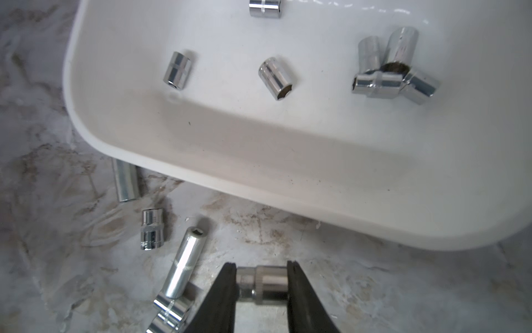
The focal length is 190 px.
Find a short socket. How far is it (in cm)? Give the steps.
Position in the image: (176, 74)
Opposite edges: (172, 86), (184, 55)
Size in the image = √((184 - 172)² + (86 - 55)²) = 33 px
Actual size ≈ 2.7 cm
Depth = focal length · actual size / size in the image = 190 · 2.7 / 33 = 15.5 cm
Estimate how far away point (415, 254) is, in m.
0.13
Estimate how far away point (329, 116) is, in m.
0.15
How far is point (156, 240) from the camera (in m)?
0.15
